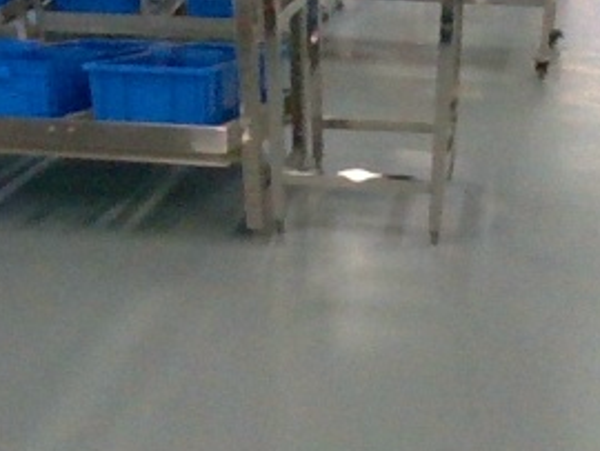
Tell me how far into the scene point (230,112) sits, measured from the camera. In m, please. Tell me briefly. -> Roughly 2.62 m from the viewpoint.
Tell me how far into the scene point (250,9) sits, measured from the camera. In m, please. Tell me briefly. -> Roughly 2.42 m from the viewpoint.
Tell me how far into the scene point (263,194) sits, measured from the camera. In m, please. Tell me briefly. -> Roughly 2.66 m from the viewpoint.
